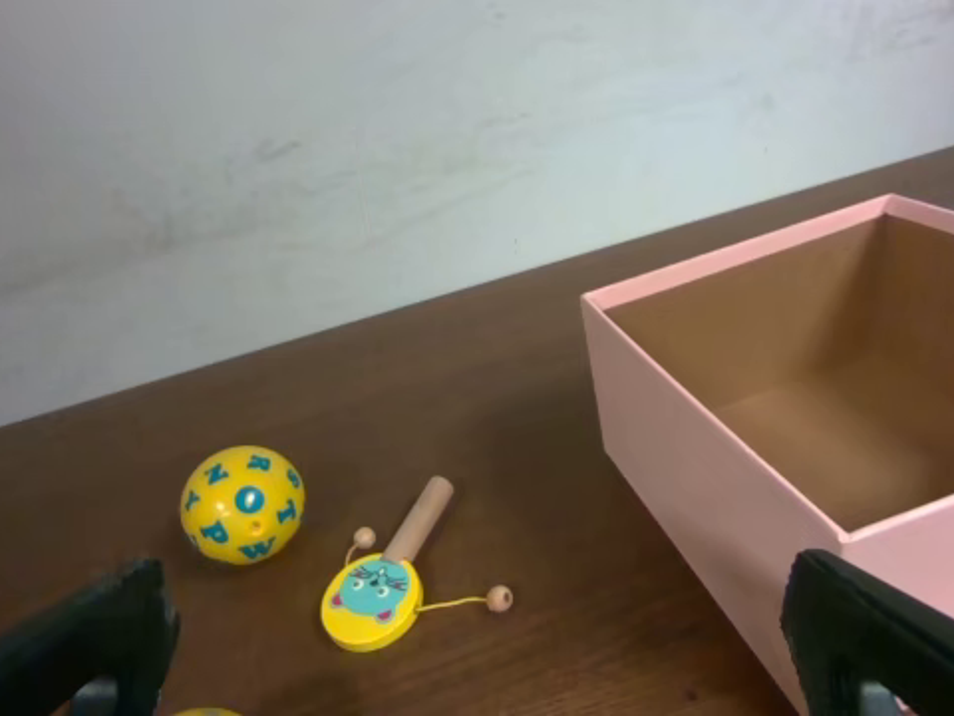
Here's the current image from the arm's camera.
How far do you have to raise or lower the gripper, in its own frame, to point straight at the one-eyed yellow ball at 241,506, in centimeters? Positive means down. 13.9
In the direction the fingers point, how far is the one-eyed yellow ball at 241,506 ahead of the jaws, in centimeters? 19.0
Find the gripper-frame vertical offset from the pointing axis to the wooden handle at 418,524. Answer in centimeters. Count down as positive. 15.7
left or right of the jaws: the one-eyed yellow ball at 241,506 left
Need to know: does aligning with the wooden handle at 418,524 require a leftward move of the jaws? Yes.
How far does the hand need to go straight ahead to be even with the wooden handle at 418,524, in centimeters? 19.9
